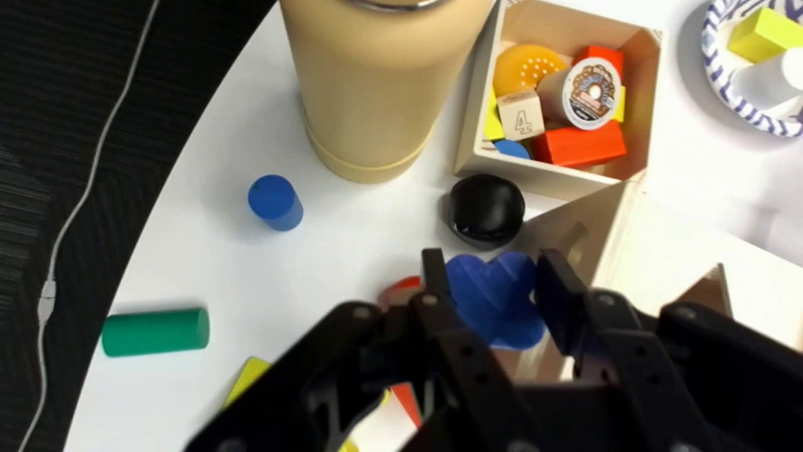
Tell me the distance from the viewpoint to the tall tan bottle. (Unit: centimetres)
approx. 17.3 cm

4.1 cm: is the block @ x=519, y=104 wider than that?
nope

How far from the blue cylinder @ x=274, y=203 is the block @ x=519, y=104 (centimetres)?
approx. 19.5 cm

Which one is deeper in the image, the block @ x=519, y=104 or the blue cylinder @ x=274, y=203?
the block

